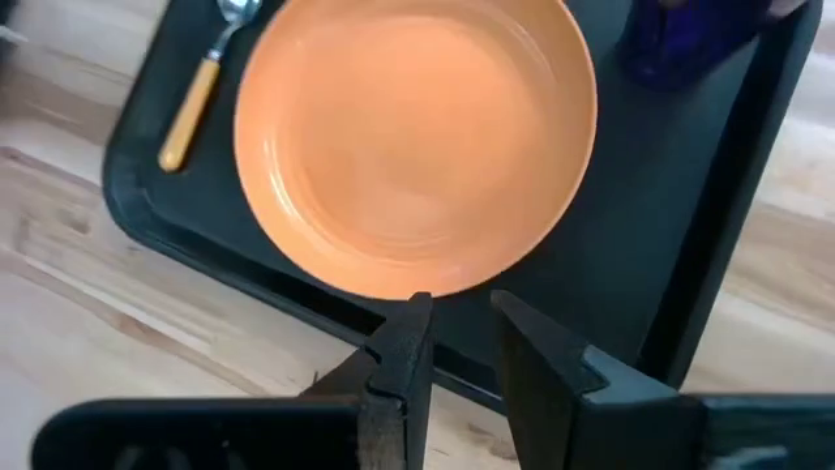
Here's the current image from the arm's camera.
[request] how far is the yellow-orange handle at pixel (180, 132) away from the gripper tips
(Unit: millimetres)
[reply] 337
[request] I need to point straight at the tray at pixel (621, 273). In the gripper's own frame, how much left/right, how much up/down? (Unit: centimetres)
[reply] right 11.9, then down 6.6
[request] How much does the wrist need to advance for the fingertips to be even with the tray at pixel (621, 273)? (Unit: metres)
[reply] 0.158
